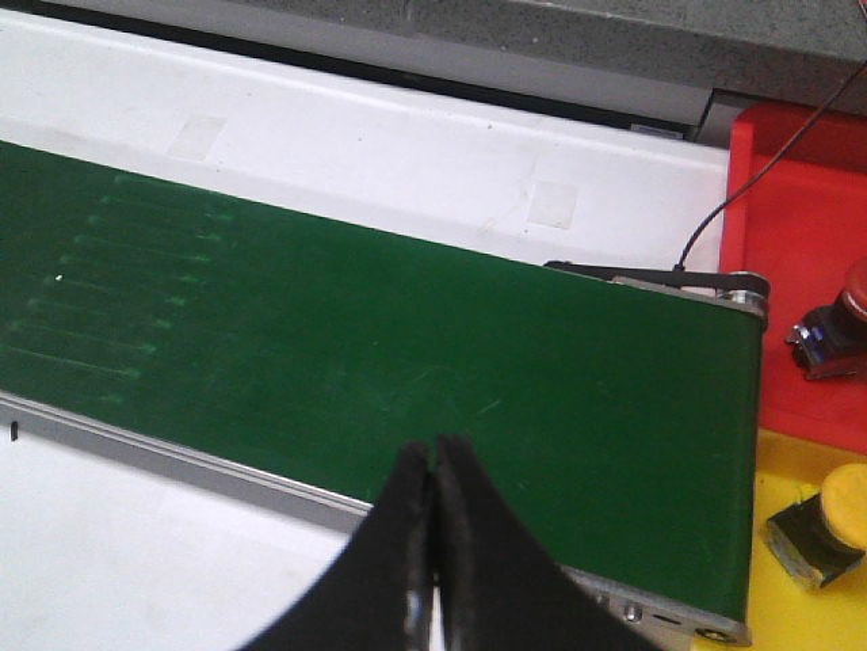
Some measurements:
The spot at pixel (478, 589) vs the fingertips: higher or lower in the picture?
Lower.
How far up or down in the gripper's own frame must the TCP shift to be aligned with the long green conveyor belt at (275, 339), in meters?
0.061 meters down.
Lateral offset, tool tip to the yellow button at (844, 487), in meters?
0.173 meters to the right.
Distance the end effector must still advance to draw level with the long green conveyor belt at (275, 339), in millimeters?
About 214 millimeters.
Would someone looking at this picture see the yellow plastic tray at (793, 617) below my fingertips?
Yes.
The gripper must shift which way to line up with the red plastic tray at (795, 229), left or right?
Right.
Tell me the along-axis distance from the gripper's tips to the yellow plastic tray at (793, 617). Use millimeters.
About 149 millimeters.
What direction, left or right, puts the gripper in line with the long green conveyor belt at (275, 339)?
Left.
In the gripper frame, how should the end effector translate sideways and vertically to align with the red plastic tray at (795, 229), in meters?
0.243 meters to the right, 0.035 meters down.
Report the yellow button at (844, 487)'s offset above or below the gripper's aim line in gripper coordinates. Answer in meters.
0.098 meters down.
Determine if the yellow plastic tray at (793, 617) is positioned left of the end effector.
No.
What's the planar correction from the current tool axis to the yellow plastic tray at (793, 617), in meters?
0.173 meters to the right, 0.181 meters down.
